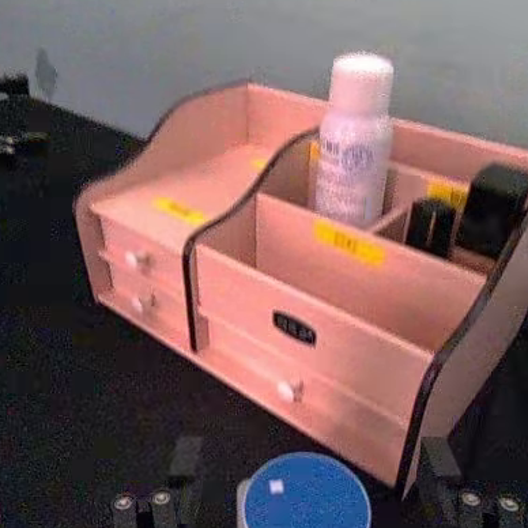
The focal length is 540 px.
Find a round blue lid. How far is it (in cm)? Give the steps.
Position in the image: (306, 502)
Opposite edges: (244, 507), (369, 507)
Span in the image = 369 - 244 = 125 px
True span: about 5.2 cm
Distance = focal length * true span / span in the image = 540 * 5.2 / 125 = 22.5 cm
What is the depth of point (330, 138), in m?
0.317
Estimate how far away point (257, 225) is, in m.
0.367
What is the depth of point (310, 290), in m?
0.362
